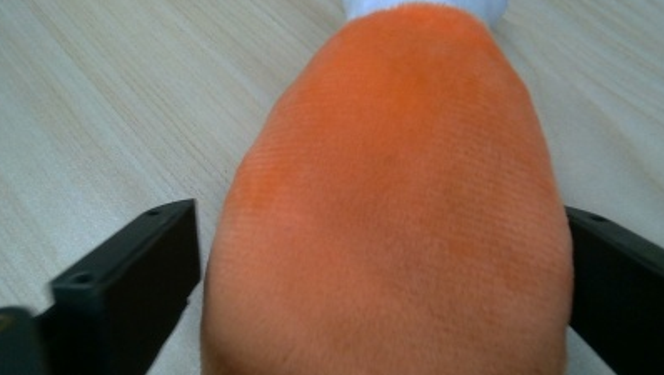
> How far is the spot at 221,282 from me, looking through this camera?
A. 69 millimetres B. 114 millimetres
A
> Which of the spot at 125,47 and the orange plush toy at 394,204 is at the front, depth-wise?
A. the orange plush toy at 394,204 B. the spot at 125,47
A
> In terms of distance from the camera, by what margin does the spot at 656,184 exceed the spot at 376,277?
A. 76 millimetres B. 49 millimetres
B
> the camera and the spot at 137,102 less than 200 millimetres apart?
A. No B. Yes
B
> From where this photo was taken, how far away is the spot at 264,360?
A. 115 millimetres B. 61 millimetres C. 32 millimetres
B
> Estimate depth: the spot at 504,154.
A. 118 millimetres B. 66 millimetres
B
